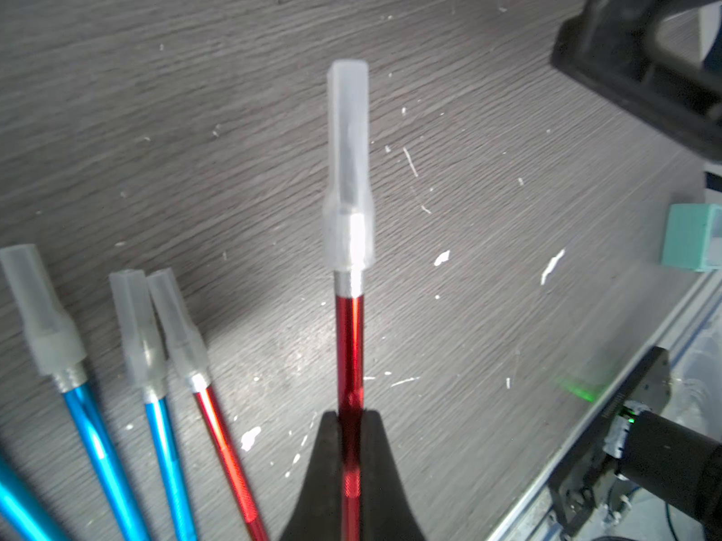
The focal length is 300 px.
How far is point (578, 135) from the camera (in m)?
0.228
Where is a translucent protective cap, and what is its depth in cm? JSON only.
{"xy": [52, 335], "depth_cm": 9.9}
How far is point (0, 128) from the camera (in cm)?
9.4
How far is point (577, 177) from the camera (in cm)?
23.3
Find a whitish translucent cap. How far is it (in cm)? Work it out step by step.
Pixel: (184, 342)
Edge pixels: (160, 270), (195, 376)
Apparent span = √((195 − 160)² + (376 − 270)²) = 112 px
Actual span ≈ 4.3 cm
Distance from the camera = focal length × actual span ÷ apparent span = 300 × 4.3 ÷ 112 = 11.5 cm
